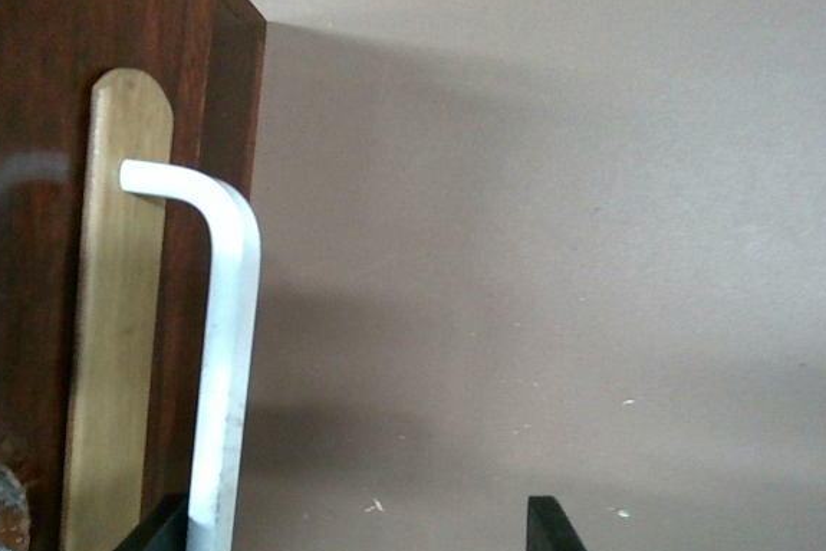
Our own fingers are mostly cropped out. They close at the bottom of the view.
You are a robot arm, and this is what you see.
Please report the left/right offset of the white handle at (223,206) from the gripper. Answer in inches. The side-to-side move that centers the gripper on the white handle at (223,206) is 1.2 inches to the left.
